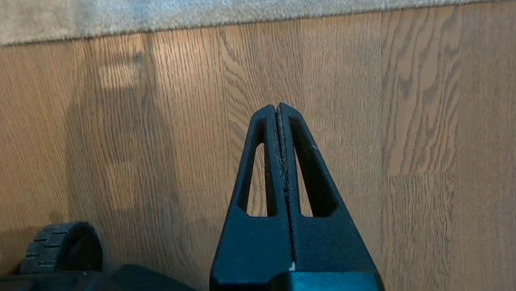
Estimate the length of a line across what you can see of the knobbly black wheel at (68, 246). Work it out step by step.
Real size: about 11.5 cm
Edge pixels: (27, 248), (100, 246)
Size in pixels = sqrt((100 - 27)^2 + (248 - 246)^2) = 73 px
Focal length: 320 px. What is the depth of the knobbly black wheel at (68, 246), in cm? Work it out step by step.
Depth = focal length * real size / size in pixels = 320 * 11.5 / 73 = 50.4 cm
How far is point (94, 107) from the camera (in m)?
0.533
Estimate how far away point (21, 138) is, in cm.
54.7
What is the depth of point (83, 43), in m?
0.511
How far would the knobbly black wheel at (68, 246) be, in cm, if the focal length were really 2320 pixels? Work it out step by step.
Depth = focal length * real size / size in pixels = 2320 * 11.5 / 73 = 365.5 cm
